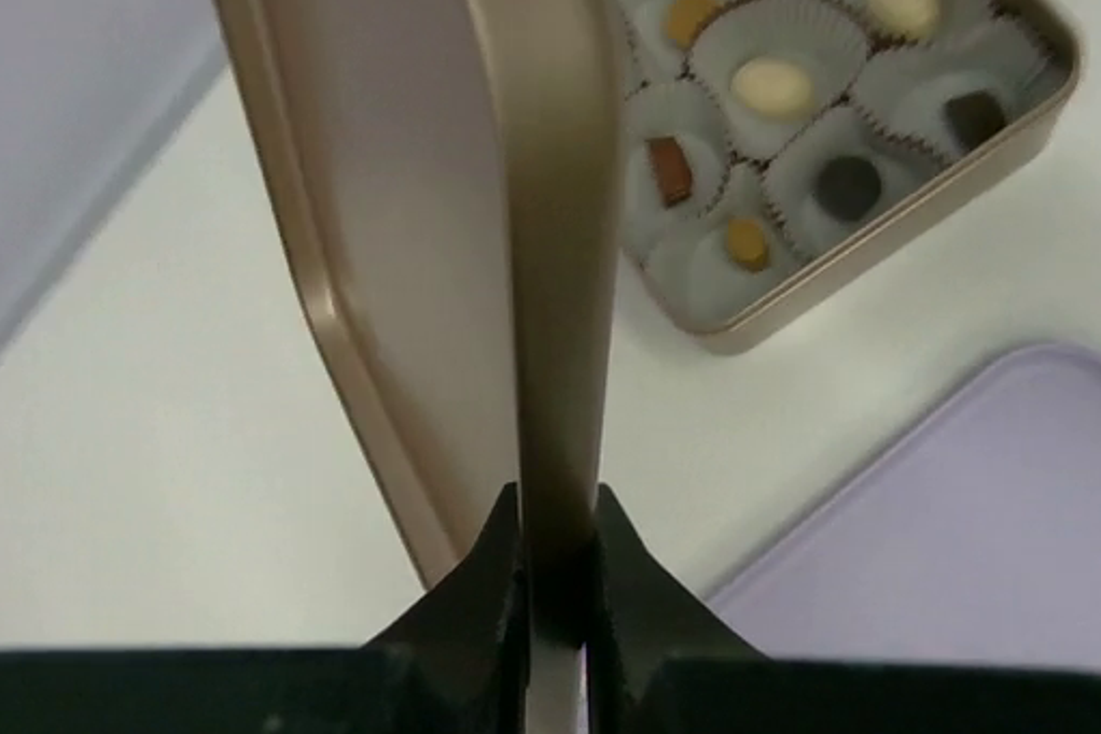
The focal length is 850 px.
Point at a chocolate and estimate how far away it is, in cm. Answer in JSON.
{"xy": [847, 186], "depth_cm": 36.4}
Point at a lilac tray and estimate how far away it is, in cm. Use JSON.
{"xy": [1043, 524], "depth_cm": 33.8}
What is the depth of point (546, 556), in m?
0.109
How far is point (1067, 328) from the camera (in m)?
0.345
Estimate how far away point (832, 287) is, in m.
0.364
